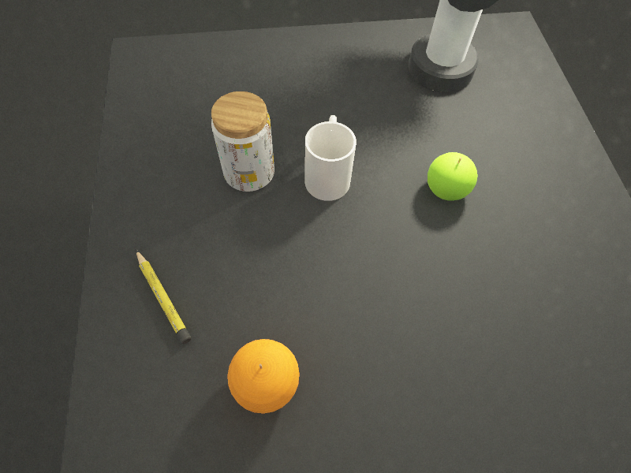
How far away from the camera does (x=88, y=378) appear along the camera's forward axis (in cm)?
53.6

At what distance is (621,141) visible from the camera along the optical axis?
1633mm

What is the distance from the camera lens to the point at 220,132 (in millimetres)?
569

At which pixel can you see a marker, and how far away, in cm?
[163, 299], 57.1 cm

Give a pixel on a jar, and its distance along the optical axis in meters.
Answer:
(244, 140), 0.570 meters

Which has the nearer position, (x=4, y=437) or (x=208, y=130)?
(x=208, y=130)

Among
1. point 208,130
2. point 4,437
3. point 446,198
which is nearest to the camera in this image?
point 446,198

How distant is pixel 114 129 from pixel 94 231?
0.585 feet

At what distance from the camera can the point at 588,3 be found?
78.89 inches

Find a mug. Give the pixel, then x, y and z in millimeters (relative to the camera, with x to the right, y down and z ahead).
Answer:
[329,172], at (18, -83, 603)

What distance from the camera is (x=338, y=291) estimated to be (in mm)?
595

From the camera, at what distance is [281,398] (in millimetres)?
480

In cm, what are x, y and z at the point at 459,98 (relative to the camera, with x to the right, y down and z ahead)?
(23.4, -22.3, 76.2)

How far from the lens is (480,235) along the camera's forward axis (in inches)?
25.16

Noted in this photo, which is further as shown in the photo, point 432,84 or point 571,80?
point 571,80

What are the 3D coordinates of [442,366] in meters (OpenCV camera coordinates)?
(0.150, 0.153, 0.551)

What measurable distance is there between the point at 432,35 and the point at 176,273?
0.523 metres

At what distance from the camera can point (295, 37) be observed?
2.710 feet

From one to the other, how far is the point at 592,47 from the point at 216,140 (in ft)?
6.169

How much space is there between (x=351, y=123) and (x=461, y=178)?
0.204m
